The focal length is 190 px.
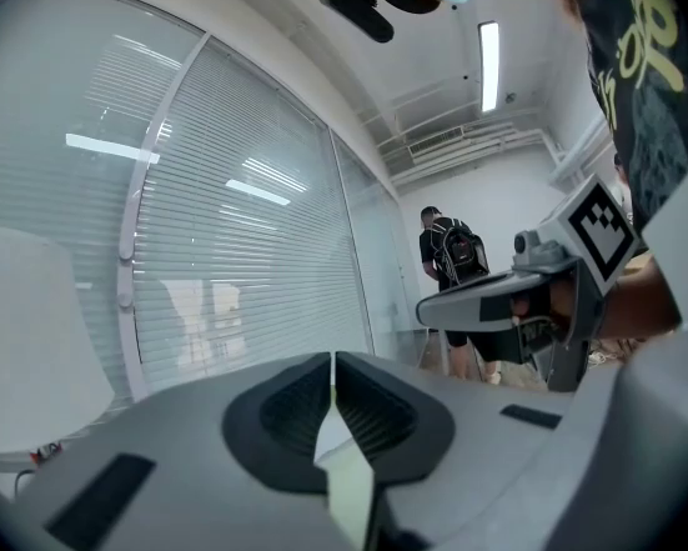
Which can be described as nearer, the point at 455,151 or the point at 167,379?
the point at 167,379

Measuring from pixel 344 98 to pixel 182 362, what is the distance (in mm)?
2748

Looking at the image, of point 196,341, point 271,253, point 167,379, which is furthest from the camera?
point 271,253

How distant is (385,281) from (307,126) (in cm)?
123.6

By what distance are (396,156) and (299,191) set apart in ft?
8.384

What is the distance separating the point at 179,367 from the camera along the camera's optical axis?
0.291 m

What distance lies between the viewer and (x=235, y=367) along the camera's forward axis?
401 mm

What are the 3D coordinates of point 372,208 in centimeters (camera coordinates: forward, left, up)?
(163.3, -26.4, 60.6)

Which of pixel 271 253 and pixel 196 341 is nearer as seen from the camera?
pixel 196 341

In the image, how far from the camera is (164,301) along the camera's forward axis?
29.7 centimetres

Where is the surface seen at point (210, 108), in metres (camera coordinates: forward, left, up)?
(0.445, 0.484, 0.615)

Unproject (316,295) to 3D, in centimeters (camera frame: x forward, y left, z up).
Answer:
(74.6, 10.9, -8.1)

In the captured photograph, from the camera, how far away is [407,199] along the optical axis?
2748 mm

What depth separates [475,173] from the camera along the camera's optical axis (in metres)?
2.270

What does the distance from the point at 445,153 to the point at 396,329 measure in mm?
2594

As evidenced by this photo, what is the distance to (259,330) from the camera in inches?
19.29

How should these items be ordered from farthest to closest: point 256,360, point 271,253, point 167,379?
point 271,253 > point 256,360 > point 167,379

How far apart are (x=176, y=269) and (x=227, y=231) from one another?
18.1 centimetres

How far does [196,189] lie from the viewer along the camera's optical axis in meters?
0.397

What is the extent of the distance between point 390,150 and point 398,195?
0.728m

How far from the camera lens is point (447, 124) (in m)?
2.194

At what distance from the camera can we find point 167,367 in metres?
0.271

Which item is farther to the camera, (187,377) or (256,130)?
(256,130)
